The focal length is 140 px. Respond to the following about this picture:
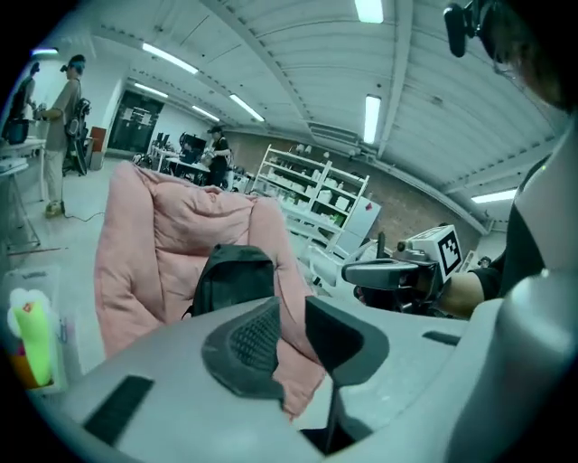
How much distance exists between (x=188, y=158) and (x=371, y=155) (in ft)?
13.031

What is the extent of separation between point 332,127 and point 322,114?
1.315ft

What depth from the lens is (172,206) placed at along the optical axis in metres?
0.322

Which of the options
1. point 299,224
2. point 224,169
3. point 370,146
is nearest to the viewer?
point 299,224

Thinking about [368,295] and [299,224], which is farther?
[299,224]

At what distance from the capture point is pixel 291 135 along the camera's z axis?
3940mm

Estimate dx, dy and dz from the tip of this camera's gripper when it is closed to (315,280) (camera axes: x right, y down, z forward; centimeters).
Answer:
(27.6, 51.7, 138.6)

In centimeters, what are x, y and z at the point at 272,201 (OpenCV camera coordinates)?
(-9.1, -14.7, 65.7)

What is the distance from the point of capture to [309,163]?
134.85 inches

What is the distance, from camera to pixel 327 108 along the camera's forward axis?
231.8 centimetres

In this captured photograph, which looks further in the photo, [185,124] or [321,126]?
[185,124]

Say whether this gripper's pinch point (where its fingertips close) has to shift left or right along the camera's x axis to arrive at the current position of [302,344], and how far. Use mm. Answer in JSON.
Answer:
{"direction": "right", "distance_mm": 33}

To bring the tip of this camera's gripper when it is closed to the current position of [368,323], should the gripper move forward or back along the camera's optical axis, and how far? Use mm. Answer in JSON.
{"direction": "back", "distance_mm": 51}

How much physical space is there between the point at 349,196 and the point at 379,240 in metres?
2.343

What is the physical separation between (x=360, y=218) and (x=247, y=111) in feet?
15.075

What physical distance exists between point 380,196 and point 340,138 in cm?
181.3

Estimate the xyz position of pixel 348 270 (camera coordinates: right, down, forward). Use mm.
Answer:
(83, 58, 185)

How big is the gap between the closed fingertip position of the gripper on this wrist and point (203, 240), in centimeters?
43.6

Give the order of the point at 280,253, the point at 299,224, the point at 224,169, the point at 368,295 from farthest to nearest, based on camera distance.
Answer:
the point at 224,169
the point at 299,224
the point at 280,253
the point at 368,295

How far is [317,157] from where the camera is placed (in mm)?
3504

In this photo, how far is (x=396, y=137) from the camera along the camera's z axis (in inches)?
79.24

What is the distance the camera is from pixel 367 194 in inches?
128.00

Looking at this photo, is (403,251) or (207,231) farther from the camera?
(207,231)

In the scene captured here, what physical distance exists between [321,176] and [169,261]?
346.9 cm

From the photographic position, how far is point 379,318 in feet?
0.194

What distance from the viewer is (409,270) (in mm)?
152

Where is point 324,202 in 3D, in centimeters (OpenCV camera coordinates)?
(85.3, -73.1, 333.8)
